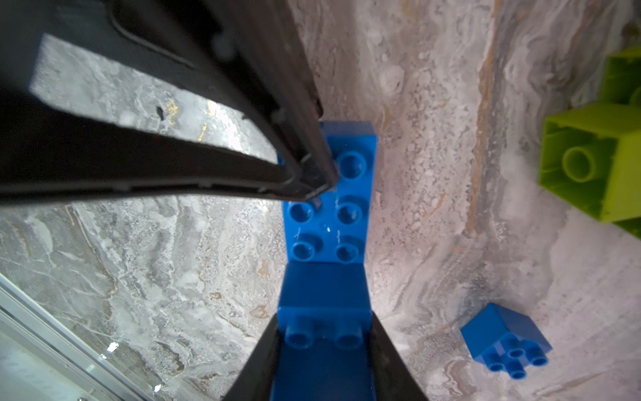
The physical width of the small blue brick located at [506, 341] comes out to 4.1 cm.
The estimated depth of the small blue brick located at [506, 341] from the camera is 13.4 cm.
